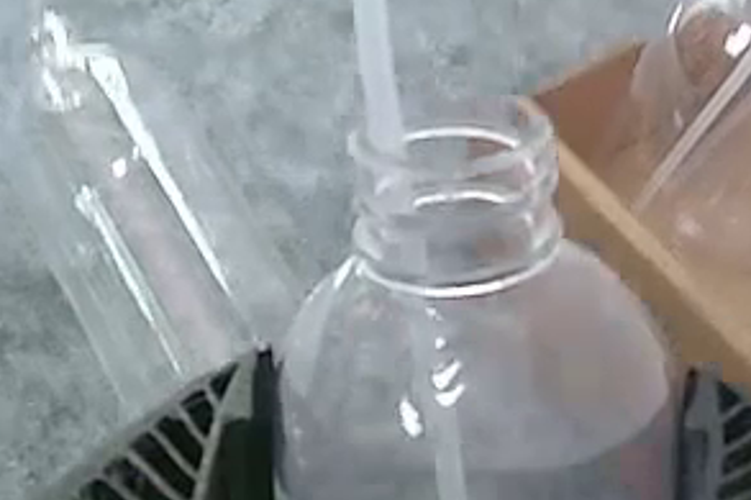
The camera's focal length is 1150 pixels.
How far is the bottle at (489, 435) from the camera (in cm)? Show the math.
Physical size ~ 4.2 cm
Endpoints: (285, 435), (672, 435)
Apparent size = 672 - 285 = 387 px
Distance = focal length * physical size / apparent size = 1150 * 4.2 / 387 = 12.5 cm
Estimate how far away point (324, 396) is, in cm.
12.6
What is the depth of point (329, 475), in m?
0.13
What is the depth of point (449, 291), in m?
0.12
